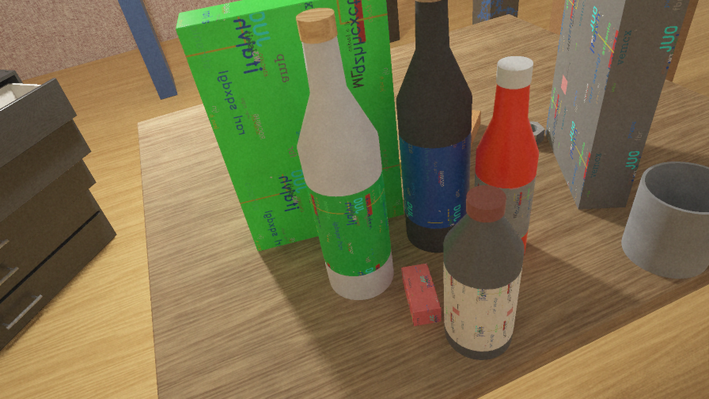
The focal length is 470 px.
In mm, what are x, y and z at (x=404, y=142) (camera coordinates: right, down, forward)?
(52, -59, 488)

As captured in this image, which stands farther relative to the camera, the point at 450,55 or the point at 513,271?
the point at 450,55

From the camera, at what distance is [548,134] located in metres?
0.704

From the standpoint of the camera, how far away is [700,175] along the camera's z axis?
0.493 meters

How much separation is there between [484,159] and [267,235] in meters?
0.284

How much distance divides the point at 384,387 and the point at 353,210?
0.554ft

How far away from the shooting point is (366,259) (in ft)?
1.594

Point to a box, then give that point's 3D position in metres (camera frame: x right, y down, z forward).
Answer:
[421,294], at (0.069, 0.099, 0.489)

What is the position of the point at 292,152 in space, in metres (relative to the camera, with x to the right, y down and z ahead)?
(-0.070, -0.053, 0.528)

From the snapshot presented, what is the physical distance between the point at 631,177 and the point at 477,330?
0.289 m

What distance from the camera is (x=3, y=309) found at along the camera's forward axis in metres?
1.491

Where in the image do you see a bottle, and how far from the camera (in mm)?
(342, 169), 411 mm

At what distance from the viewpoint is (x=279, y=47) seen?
1.492 ft

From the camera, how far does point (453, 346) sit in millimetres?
461

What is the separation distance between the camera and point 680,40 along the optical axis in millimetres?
1680

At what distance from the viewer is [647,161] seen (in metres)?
0.644

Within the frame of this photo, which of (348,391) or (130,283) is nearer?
(348,391)

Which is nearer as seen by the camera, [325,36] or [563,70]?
[325,36]

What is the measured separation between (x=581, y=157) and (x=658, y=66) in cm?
13.4
